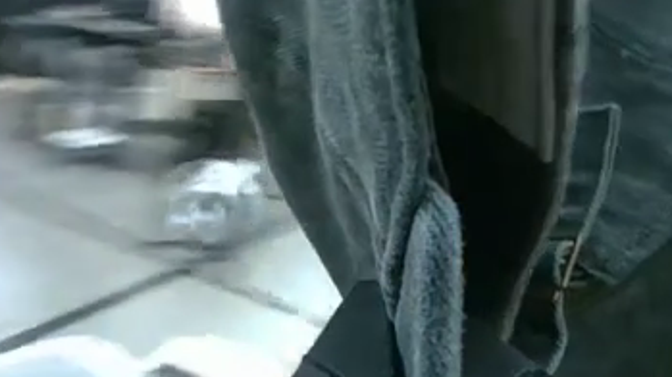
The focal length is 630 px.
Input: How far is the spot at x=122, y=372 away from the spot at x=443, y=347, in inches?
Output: 21
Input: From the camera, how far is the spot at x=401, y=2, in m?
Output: 0.09
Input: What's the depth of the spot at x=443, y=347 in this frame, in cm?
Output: 8
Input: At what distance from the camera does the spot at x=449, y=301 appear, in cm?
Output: 8
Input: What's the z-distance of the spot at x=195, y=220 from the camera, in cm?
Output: 346
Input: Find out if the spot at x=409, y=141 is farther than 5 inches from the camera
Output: No.
